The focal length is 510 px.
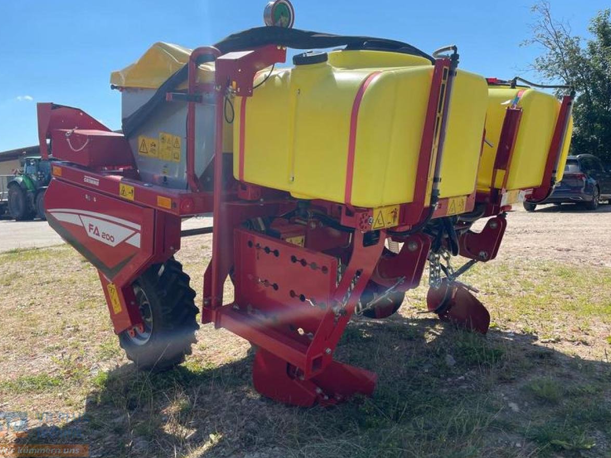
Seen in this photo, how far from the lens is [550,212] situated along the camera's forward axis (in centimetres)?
1294

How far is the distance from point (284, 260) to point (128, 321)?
1467 mm

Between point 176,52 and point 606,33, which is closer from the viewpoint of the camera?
point 176,52

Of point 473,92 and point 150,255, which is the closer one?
point 473,92

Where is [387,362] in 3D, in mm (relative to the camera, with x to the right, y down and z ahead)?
(612, 999, 3826)

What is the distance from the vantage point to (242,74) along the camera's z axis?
2.75 m

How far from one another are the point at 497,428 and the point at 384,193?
1.55m

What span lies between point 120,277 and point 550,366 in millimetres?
3168

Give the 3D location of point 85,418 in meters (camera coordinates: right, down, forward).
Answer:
(-1.40, 1.21, 3.22)

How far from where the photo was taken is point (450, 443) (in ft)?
8.70

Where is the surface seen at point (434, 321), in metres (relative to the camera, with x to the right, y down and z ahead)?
(1.19, 0.85, 4.73)

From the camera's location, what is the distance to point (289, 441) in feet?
9.25

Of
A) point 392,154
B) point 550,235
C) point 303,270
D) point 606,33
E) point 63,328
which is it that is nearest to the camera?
point 392,154

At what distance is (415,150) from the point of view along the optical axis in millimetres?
2456

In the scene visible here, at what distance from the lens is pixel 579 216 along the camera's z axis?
11736 millimetres

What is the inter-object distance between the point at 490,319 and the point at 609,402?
1567 mm

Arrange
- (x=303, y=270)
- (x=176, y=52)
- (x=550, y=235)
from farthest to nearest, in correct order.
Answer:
(x=550, y=235) → (x=176, y=52) → (x=303, y=270)

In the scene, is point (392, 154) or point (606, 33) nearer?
point (392, 154)

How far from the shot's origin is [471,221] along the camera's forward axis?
4044mm

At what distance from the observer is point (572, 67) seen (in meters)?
17.9

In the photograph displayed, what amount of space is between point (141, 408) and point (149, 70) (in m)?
2.35

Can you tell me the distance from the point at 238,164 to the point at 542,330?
313 centimetres

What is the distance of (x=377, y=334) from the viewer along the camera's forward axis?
441 centimetres
